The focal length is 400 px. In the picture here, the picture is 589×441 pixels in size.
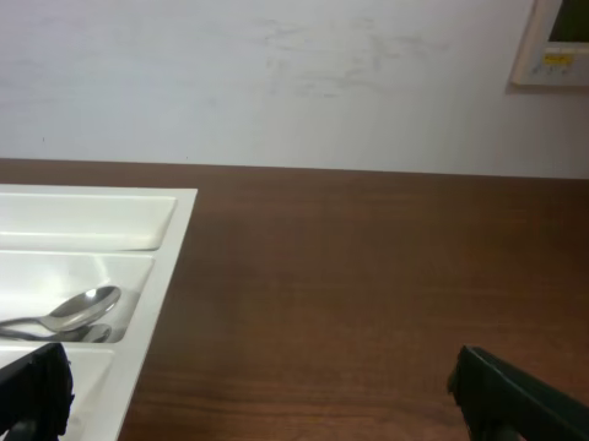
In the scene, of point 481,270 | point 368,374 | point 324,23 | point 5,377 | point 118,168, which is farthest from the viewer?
point 118,168

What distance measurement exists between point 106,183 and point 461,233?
1.534ft

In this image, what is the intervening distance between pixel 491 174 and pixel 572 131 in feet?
0.394

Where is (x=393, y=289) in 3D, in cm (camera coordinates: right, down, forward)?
(9.2, 6.5, 38.4)

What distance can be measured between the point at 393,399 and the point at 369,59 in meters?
0.439

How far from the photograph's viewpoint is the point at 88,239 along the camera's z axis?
421 millimetres

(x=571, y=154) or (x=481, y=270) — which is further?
(x=571, y=154)

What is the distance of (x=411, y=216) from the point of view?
0.509 meters

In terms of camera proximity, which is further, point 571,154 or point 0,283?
point 571,154

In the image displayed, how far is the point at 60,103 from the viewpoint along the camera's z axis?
21.93 inches

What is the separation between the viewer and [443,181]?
61.2cm

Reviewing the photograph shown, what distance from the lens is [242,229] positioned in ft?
1.486

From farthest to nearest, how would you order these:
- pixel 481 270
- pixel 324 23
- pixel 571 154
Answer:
pixel 571 154
pixel 324 23
pixel 481 270

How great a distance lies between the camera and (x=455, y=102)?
0.587m

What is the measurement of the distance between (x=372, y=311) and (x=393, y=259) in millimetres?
88

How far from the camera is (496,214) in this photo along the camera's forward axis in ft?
1.736

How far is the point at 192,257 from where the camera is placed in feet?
1.313

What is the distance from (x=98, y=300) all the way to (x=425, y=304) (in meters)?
0.287

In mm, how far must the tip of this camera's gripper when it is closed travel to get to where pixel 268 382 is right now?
207

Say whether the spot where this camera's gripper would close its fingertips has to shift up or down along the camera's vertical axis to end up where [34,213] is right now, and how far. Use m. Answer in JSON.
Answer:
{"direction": "up", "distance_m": 0.042}

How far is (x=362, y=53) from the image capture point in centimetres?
54.6

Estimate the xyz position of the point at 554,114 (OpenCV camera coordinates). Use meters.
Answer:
(0.371, -0.153, 0.600)

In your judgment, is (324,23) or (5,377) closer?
(5,377)

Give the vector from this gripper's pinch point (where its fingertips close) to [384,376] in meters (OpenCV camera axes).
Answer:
(0.074, 0.080, 0.204)

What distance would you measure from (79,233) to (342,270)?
28.9 cm

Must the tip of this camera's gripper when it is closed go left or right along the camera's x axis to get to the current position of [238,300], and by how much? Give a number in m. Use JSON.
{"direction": "left", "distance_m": 0.042}

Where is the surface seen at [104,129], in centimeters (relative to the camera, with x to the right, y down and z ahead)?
(-28.8, -13.9, 57.9)
